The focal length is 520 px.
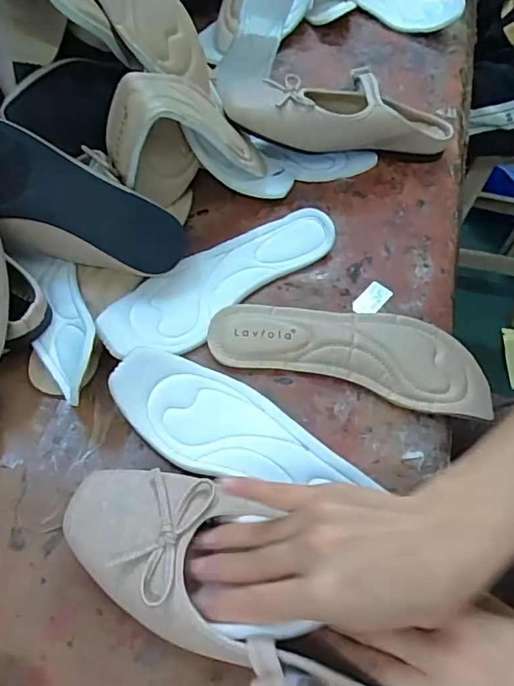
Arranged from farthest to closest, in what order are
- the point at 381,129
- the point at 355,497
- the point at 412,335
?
the point at 381,129, the point at 412,335, the point at 355,497

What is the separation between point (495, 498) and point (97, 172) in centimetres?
36.1

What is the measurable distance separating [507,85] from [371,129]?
458 mm

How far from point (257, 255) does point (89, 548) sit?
27.5cm

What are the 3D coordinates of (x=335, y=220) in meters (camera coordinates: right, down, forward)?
(0.077, -0.120, 0.503)

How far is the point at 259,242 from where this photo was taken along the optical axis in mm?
468

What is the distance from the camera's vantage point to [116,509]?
31.2 centimetres

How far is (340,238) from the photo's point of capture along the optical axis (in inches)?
18.99

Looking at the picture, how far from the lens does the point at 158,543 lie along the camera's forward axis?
30.1cm

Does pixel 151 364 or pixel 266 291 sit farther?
pixel 266 291

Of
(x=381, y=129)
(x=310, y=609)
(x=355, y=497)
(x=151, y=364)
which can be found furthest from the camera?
(x=381, y=129)

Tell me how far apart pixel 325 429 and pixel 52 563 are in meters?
0.205

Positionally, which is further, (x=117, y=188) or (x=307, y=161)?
(x=307, y=161)

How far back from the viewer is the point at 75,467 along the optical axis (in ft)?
1.187

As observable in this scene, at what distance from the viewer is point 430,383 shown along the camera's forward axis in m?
0.403

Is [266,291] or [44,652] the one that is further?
[266,291]

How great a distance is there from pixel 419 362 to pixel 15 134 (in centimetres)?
35.9

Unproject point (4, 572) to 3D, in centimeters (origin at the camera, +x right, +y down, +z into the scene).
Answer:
(-15.9, 14.4, 32.4)

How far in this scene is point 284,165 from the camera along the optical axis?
20.71 inches

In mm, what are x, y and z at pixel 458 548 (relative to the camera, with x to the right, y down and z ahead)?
(102, 103, 266)

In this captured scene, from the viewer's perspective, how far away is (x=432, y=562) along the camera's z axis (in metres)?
0.262

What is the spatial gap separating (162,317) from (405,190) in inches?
11.09

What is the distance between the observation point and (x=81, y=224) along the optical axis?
404 millimetres
